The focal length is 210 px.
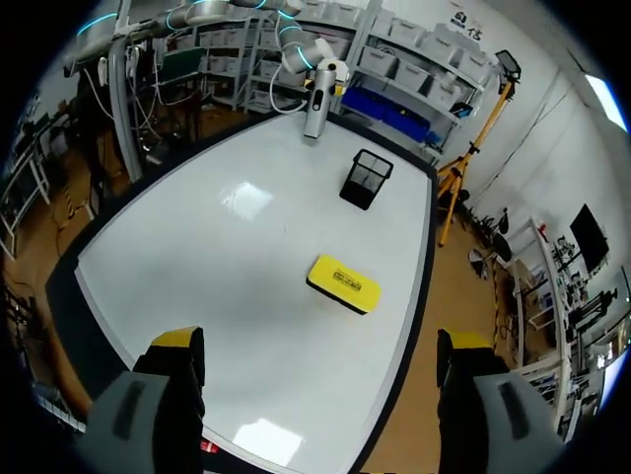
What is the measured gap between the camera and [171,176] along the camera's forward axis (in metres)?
0.362

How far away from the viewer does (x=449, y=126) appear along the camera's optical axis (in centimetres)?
167.9

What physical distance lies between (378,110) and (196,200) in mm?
1827

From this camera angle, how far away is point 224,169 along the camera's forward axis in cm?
41.3

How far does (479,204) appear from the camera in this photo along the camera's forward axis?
2.046m

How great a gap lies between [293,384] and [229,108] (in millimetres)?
3203

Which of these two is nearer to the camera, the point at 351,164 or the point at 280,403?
the point at 280,403

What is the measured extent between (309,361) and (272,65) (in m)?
2.598

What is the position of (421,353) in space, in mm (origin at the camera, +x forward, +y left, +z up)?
(1056, -630, -694)

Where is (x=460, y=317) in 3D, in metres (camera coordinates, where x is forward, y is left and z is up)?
(1.281, -1.099, -0.591)

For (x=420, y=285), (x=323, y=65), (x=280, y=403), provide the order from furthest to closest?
(x=323, y=65), (x=420, y=285), (x=280, y=403)

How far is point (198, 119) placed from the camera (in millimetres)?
1341

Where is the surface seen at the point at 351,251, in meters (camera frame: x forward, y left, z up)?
(0.371, -0.055, -0.017)

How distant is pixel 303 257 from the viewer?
338 millimetres

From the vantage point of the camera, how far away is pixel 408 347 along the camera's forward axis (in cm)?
28.8

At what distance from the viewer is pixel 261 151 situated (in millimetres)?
482

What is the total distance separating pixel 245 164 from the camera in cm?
43.9

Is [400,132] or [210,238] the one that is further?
[400,132]

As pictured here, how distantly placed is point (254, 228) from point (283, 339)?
18.9 cm

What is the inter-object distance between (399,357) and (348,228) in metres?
0.255

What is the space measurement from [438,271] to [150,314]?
1.753 meters

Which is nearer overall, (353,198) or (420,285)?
(420,285)

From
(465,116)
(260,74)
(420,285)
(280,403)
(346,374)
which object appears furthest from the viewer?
(260,74)
